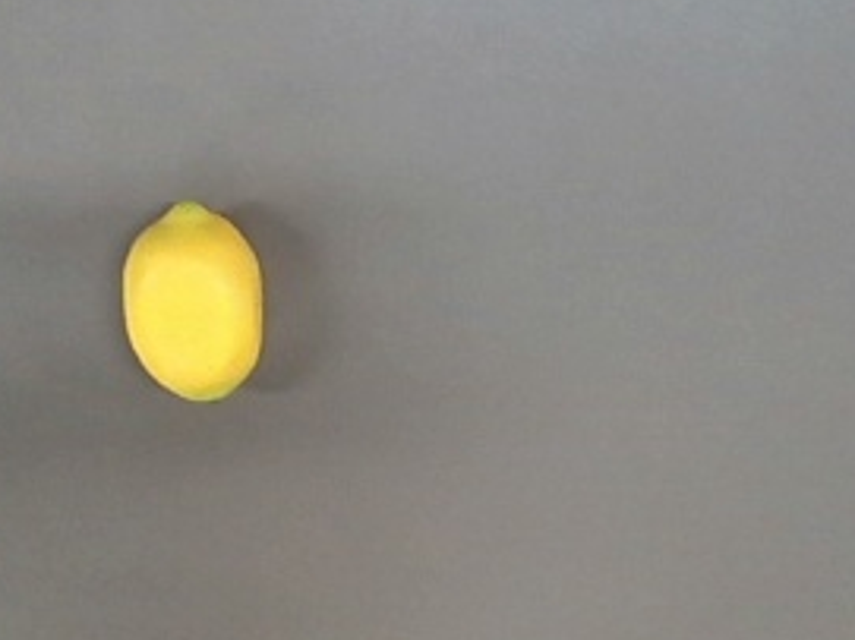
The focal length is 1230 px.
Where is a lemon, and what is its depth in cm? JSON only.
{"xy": [190, 269], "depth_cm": 52.9}
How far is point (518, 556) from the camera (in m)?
0.612
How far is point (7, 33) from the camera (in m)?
0.562
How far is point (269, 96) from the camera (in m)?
0.567
